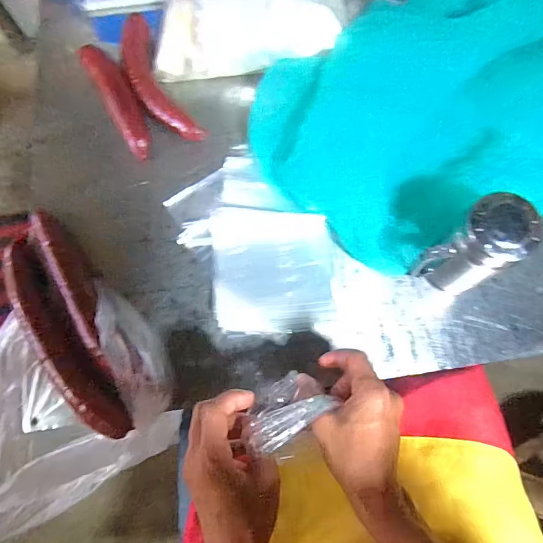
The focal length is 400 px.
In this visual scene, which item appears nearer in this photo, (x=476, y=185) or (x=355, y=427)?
(x=355, y=427)

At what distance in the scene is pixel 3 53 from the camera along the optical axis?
4.832 feet

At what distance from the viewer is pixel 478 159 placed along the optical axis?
512 millimetres

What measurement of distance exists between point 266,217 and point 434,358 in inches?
11.28

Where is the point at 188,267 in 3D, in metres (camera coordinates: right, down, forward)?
(-0.113, -0.006, 0.543)

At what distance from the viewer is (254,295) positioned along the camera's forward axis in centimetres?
52.3

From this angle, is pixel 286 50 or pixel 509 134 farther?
pixel 286 50

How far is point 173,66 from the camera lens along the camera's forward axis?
608 millimetres

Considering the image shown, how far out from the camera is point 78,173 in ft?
1.860

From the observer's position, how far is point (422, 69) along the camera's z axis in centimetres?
54.8

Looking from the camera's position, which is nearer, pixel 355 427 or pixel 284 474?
pixel 355 427

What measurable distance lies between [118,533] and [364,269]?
1.140 meters

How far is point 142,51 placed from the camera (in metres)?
0.620

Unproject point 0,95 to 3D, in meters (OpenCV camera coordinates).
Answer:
(-1.048, -0.682, 1.537)

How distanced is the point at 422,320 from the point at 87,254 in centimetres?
45.5

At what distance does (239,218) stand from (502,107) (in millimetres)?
382

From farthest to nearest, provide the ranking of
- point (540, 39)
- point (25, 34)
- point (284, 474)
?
point (25, 34), point (540, 39), point (284, 474)

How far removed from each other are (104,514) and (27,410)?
867 millimetres

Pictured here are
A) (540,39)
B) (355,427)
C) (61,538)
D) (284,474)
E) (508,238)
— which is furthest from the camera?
(61,538)

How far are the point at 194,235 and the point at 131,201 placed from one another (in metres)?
0.109

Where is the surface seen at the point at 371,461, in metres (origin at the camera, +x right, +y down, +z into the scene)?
(0.083, 0.158, 0.332)

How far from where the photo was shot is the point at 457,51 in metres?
0.555

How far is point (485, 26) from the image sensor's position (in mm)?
572
